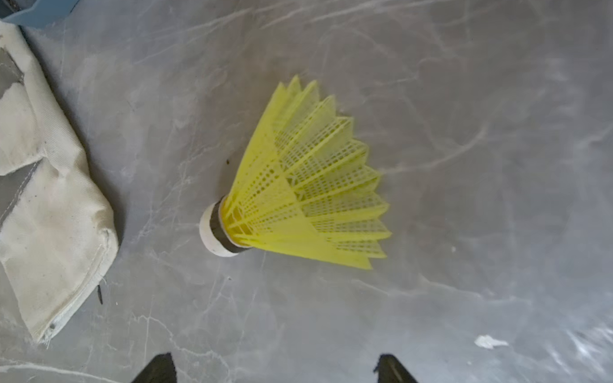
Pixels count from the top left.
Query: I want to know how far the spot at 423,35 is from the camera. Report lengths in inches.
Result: 5.1 inches.
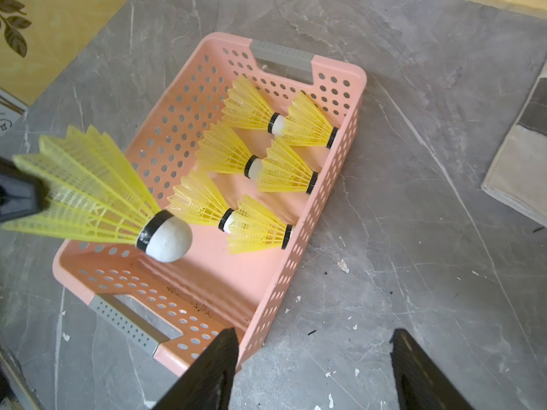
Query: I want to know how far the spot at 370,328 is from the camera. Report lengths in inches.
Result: 9.3 inches.
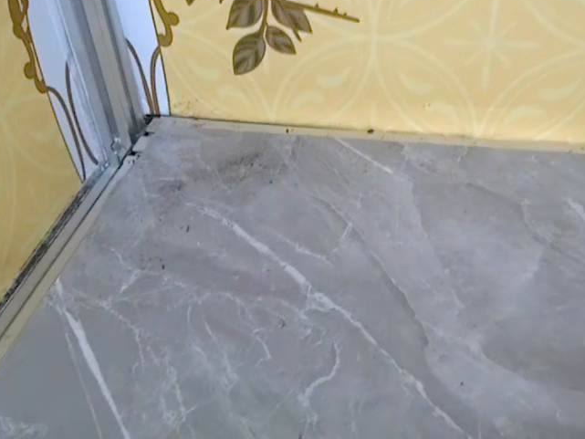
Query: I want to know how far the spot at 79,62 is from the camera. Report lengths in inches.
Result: 20.2 inches.
